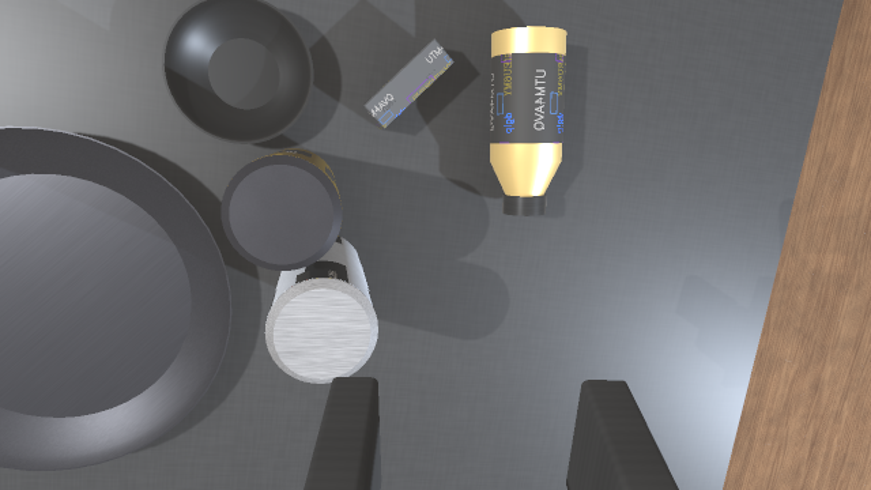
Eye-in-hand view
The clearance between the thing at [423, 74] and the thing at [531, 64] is 2.7 centimeters.
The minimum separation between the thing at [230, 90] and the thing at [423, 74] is 3.2 centimeters.
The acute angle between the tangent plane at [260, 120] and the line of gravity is 55°.
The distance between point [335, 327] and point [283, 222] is 5.5 centimeters.
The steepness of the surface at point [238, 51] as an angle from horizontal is 0°.
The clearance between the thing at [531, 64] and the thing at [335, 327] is 10.3 centimeters.
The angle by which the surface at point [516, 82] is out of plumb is 53°.
